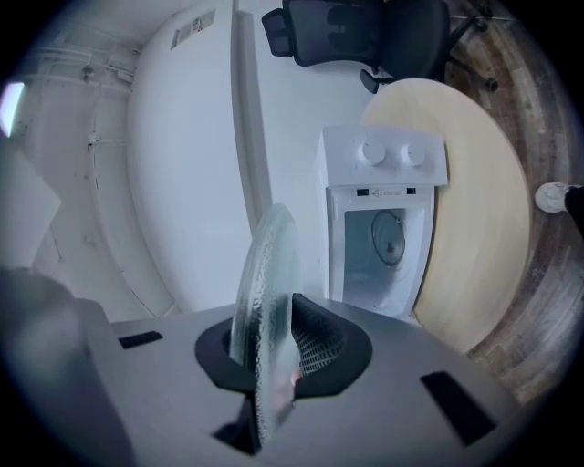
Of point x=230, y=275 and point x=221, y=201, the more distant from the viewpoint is point x=230, y=275.
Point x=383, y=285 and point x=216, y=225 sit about 1130 millimetres from each other.
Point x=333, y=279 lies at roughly 280 millimetres from the camera.
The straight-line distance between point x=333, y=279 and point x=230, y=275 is 1173 millimetres.
